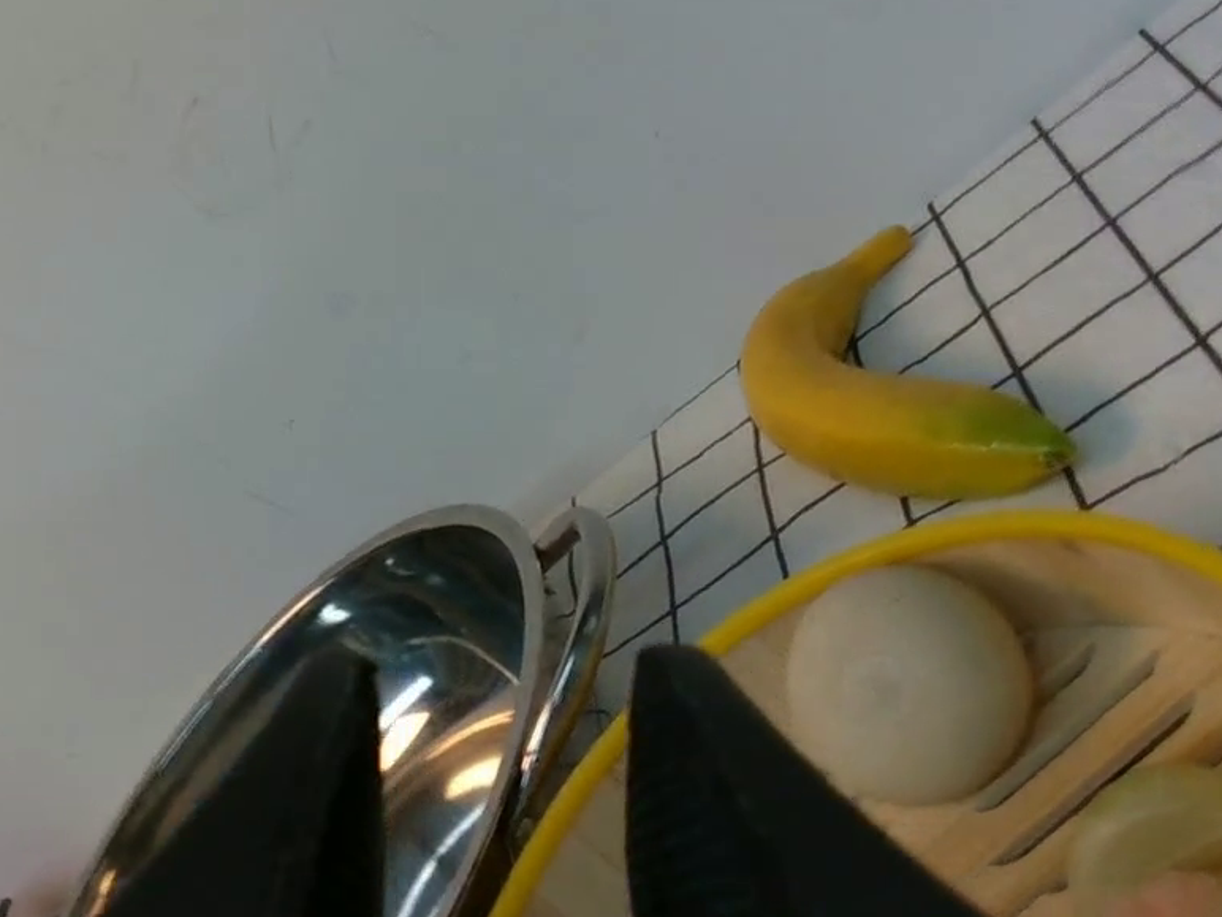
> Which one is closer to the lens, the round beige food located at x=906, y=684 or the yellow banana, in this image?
round beige food
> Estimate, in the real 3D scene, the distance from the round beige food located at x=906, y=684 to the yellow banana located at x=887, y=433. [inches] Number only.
5
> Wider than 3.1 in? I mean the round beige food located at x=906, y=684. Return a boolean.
false
